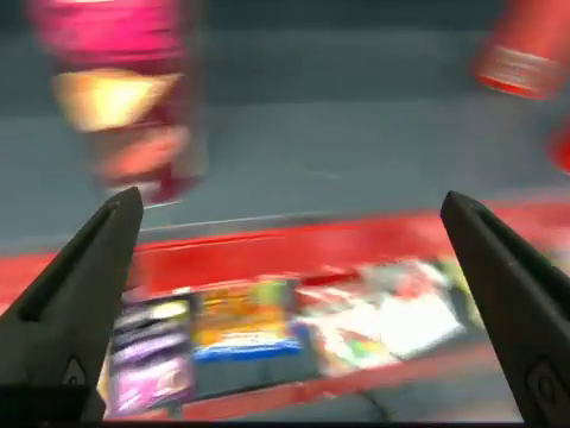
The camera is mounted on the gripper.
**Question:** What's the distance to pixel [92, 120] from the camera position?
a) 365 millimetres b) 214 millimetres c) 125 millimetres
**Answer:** b)

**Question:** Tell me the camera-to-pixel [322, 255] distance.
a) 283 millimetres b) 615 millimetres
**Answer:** a)

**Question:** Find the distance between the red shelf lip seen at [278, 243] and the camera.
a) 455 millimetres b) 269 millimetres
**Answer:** b)

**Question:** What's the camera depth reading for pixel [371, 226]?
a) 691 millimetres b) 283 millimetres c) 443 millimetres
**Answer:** b)

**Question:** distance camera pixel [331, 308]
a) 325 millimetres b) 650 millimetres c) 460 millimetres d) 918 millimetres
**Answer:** b)

